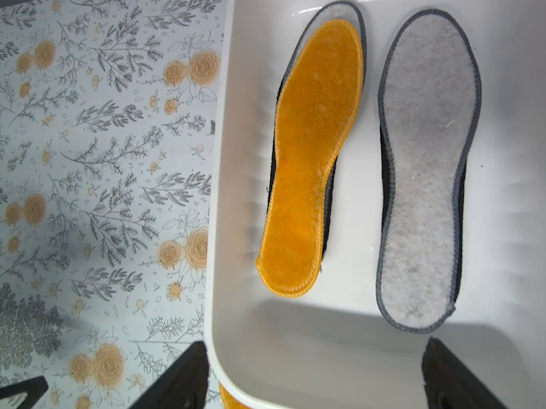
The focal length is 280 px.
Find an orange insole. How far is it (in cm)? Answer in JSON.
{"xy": [311, 155], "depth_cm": 24.2}
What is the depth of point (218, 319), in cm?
22.3
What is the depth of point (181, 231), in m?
0.31
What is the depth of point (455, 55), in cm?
23.5
